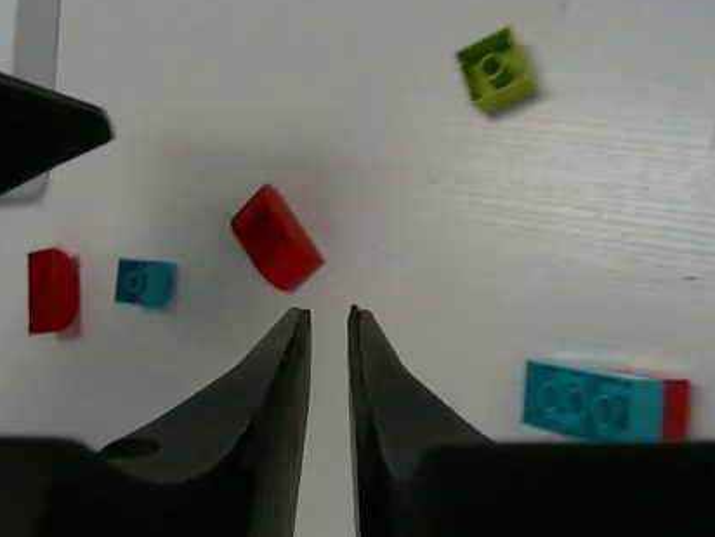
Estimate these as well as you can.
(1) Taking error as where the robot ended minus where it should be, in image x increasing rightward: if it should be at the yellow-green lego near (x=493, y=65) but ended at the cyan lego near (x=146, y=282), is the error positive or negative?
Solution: Negative.
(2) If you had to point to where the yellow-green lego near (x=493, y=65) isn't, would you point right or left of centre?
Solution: Left.
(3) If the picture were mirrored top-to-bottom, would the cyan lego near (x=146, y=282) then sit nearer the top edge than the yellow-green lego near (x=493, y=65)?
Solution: Yes.
